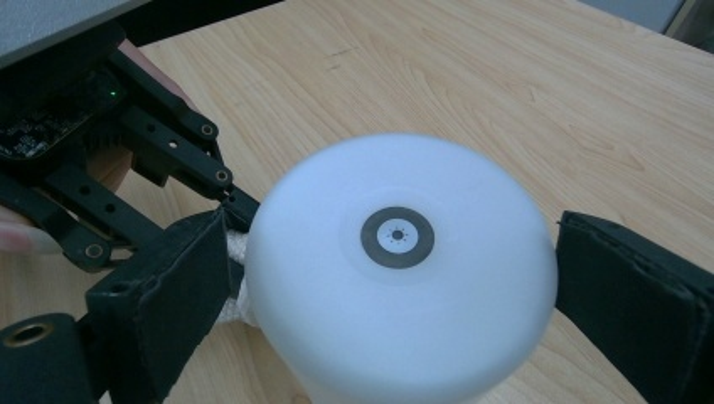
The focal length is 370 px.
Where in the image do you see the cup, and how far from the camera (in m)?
(399,287), 0.078 m

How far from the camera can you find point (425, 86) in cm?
33.5

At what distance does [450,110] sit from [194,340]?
11.21 inches

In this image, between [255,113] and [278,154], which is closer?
[278,154]

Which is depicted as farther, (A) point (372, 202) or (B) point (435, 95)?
(B) point (435, 95)

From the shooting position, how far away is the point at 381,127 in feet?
0.998

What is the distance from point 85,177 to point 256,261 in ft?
0.298

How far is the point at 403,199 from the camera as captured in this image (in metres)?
0.090

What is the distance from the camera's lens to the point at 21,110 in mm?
119

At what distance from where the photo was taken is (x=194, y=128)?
0.160m

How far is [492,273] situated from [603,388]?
15.4cm

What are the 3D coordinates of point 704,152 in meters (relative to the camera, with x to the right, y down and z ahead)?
(0.256, -0.036, 0.268)

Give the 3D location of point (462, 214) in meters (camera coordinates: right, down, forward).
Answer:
(0.025, 0.003, 0.087)

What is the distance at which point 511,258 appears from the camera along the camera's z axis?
81mm

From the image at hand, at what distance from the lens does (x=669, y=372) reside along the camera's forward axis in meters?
0.062

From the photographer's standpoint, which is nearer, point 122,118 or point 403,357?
point 403,357

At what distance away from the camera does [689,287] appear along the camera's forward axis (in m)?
0.061
